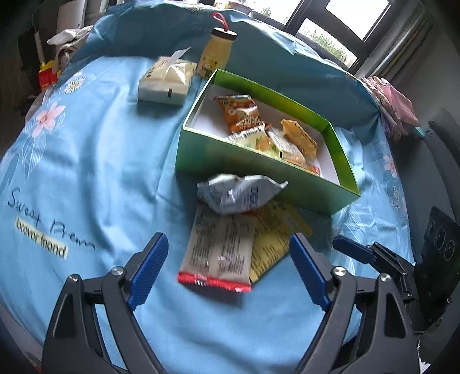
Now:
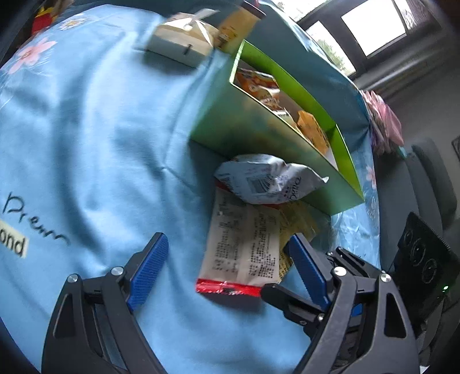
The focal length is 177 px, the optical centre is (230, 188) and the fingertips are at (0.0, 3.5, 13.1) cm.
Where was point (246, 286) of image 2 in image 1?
[217, 280]
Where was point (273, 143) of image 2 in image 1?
[244, 161]
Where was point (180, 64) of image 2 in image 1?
[167, 106]
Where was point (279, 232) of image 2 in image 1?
[253, 236]
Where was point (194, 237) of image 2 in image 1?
[178, 243]
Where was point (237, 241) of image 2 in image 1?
[209, 244]
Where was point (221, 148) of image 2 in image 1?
[204, 172]
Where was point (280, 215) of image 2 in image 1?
[257, 221]
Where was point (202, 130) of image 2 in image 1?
[181, 163]
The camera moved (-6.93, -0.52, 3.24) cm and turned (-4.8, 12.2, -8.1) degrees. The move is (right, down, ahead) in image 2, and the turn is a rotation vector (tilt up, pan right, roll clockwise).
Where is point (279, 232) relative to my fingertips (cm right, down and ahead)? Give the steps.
In image 1: (253, 236)
Lens distortion: small
Without the rotation = (253, 236) rotated by (4.8, -12.2, 8.1) degrees = (209, 220)
Shift in x = 209 - 279 = -70 px
Pixels from centre = 209 - 230 = -21 px
Depth = (focal length * move right - pixels from centre * move ahead) / shift = (177 * (-6.93) - (-21) * 3.24) / (-70) = (-1226.61 - (-68.04)) / (-70) = -1158.57 / (-70) = 16.6 cm
Right of the camera ~ 4.8 cm
Down from the camera ~ 4.4 cm
From the fingertips = (right, down, depth) - fingertips = (4.8, 4.4, 16.6) - (0.0, 3.5, 13.1) = (4.8, 0.9, 3.5) cm
Is that point where the fingertips would close? no
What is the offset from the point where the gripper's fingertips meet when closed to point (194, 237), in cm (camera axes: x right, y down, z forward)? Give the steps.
In image 1: (178, 243)
Lens distortion: small
Without the rotation = (178, 243) rotated by (4.8, -12.2, 8.1) degrees = (128, 220)
Shift in x = 128 - 194 = -66 px
Pixels from centre = 128 - 230 = -102 px
Depth = (focal length * move right - pixels from centre * move ahead) / shift = (177 * (-6.93) - (-102) * 3.24) / (-66) = (-1226.61 - (-330.48)) / (-66) = -896.13 / (-66) = 13.6 cm
Right of the camera ~ -2.9 cm
Down from the camera ~ 4.0 cm
From the fingertips = (right, down, depth) - fingertips = (-2.9, 4.0, 13.6) - (0.0, 3.5, 13.1) = (-2.9, 0.5, 0.5) cm
Is that point where the fingertips would close? maybe
